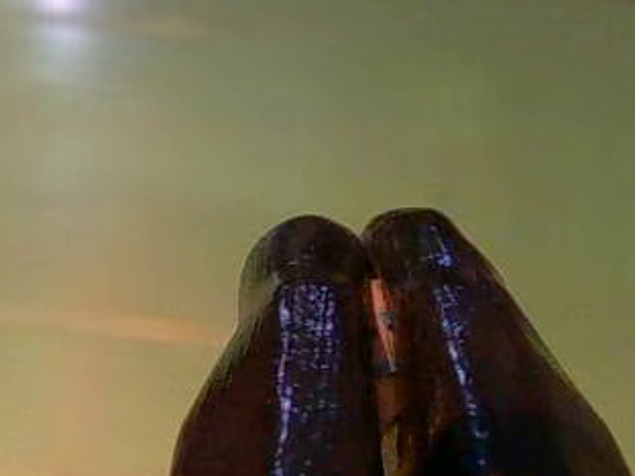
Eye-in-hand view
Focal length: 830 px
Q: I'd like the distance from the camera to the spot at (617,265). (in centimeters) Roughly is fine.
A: 30 cm.
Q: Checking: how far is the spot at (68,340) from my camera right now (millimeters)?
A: 270 mm.
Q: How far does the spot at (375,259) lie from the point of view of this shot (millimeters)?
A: 88 mm.
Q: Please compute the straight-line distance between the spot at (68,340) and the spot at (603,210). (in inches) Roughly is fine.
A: 8 in.
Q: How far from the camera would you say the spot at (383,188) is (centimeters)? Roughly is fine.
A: 33 cm.
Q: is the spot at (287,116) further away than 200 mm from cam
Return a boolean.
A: True
